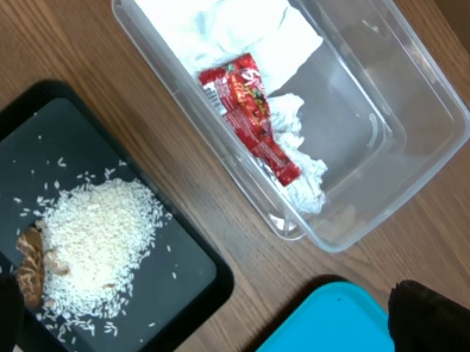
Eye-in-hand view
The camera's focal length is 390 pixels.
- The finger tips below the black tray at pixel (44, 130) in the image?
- Yes.
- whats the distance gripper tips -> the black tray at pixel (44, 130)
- My estimate: 33.7 centimetres.
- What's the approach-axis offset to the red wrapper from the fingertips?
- 30.1 centimetres forward.
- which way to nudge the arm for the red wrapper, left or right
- Right!
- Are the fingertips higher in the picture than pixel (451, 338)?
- Yes.
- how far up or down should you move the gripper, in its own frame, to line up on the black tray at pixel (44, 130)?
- Go 7.0 centimetres down.
